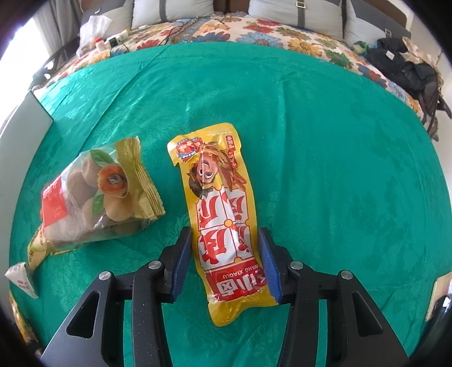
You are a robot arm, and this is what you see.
**Question:** Who's closer to the camera, the green bedspread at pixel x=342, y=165 or the red-yellow packet?
**Answer:** the red-yellow packet

**Question:** Give me the width of the red-yellow packet, please. I need it in m. A rough figure will do.
**Answer:** 0.04 m

